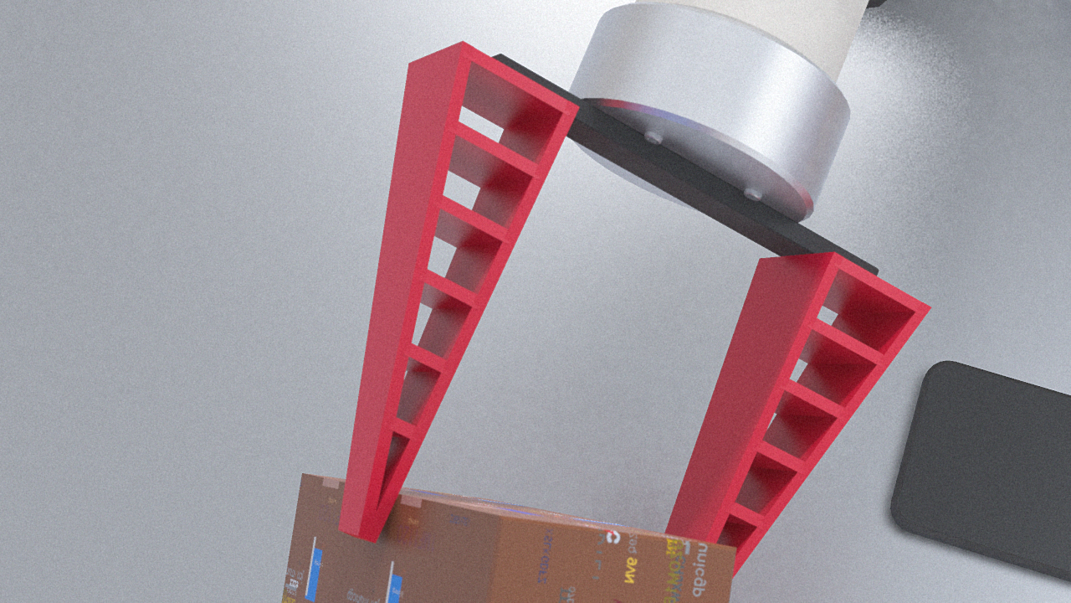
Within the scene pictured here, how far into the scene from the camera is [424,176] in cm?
46.6

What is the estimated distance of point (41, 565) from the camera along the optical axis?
0.713 m

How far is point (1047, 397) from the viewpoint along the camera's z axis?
28.36 inches

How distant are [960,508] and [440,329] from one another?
1.001 feet

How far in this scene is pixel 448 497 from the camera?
0.497 m

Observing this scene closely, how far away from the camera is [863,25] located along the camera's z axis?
783 mm

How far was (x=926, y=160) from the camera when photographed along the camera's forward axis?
762 millimetres

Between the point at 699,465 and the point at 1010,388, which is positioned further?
the point at 1010,388

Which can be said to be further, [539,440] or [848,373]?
[539,440]

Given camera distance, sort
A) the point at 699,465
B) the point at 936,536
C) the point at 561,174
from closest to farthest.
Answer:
the point at 699,465, the point at 936,536, the point at 561,174

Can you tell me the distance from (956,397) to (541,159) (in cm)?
30.9

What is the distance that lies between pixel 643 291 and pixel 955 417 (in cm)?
13.4

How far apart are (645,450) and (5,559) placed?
255mm

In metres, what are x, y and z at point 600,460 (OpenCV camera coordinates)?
(0.026, 0.063, 0.723)

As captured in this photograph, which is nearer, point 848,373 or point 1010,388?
point 848,373

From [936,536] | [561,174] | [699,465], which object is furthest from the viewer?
[561,174]

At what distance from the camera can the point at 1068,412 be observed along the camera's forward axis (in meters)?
0.718

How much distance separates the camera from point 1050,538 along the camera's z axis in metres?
0.702

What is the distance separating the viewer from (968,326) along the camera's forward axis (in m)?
0.739

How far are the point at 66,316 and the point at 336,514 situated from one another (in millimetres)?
284

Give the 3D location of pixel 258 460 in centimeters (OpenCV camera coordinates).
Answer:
(-11.0, 6.3, 72.6)

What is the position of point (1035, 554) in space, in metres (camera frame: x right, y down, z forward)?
(0.192, 0.097, 0.700)

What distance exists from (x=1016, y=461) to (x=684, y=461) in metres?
0.129
